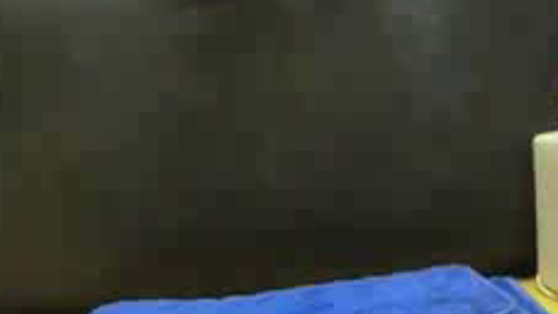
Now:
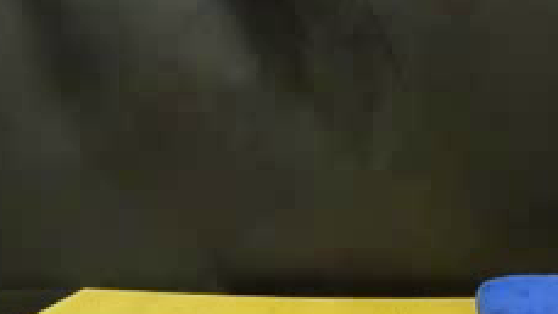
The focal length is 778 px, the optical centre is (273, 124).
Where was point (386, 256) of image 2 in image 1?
[12, 288]
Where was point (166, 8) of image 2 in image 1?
out of view
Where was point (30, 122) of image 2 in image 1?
out of view
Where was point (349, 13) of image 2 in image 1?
out of view
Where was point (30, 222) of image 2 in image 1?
out of view
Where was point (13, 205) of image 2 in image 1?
out of view
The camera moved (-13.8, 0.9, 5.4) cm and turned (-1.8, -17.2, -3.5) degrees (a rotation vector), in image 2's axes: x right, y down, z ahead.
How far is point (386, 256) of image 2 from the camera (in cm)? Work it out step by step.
In image 1: (12, 288)
Lens distortion: too large to triangulate
Estimated depth ≈ 67.0 cm
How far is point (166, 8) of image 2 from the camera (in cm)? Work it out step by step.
In image 1: out of view, so can't triangulate
Estimated depth ≈ 68.6 cm
